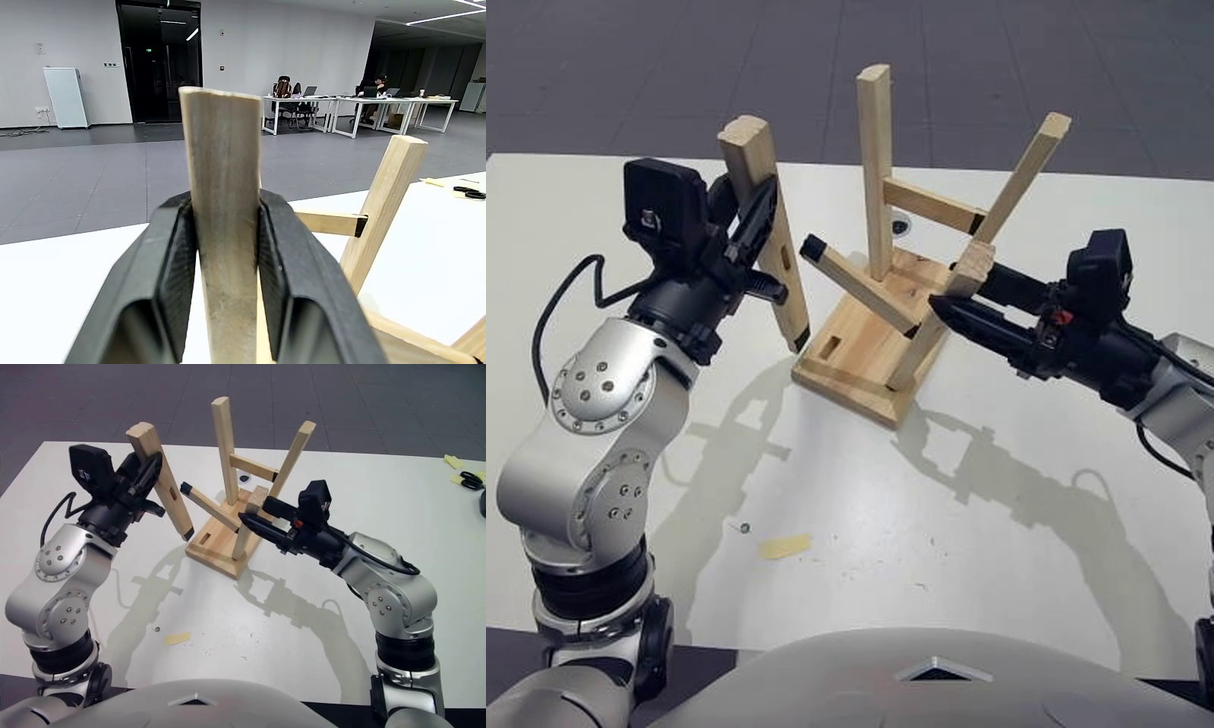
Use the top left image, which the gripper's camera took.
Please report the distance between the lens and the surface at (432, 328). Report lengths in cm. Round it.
Approx. 27 cm.
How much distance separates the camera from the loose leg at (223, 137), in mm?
Approx. 72 mm.
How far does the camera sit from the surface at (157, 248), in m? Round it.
Approx. 0.06 m.
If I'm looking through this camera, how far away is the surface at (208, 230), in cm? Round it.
Approx. 8 cm.
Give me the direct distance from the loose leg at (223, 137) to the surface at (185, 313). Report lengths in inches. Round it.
Approx. 2 in.
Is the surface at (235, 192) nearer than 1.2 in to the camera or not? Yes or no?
No.
